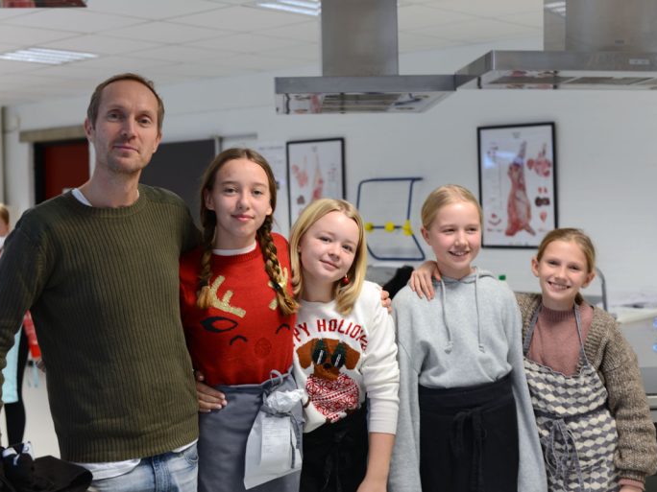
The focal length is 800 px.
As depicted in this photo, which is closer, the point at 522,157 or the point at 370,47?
the point at 370,47

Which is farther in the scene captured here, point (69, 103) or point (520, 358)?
point (69, 103)

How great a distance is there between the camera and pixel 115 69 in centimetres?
559

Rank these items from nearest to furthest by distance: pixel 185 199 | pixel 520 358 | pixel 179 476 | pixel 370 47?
pixel 179 476, pixel 520 358, pixel 370 47, pixel 185 199

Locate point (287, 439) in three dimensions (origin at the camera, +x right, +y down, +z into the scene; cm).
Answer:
(-8, 39, 164)

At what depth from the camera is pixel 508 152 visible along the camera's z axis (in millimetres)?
4750

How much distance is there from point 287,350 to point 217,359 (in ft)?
0.50

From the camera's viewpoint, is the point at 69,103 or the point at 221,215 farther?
the point at 69,103

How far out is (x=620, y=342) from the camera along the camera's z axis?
1887 millimetres

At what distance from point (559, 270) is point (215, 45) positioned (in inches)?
134

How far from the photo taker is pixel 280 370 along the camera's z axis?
5.58ft

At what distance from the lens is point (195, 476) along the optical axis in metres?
1.62

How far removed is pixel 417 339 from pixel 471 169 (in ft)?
10.7

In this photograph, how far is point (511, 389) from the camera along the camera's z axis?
1.85 m

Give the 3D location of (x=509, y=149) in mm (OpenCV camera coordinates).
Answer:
(1066, -571, 4746)

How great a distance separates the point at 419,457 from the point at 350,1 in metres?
1.71

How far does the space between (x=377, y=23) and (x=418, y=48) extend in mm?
2255

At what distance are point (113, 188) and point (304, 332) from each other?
0.52 metres

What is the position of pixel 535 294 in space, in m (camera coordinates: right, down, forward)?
(0.52, 0.12, 2.04)

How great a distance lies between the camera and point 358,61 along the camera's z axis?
286cm

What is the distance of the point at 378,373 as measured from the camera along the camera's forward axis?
1758 mm

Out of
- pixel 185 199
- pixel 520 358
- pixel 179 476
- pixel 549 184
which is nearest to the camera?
pixel 179 476

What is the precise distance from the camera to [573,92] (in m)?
4.51
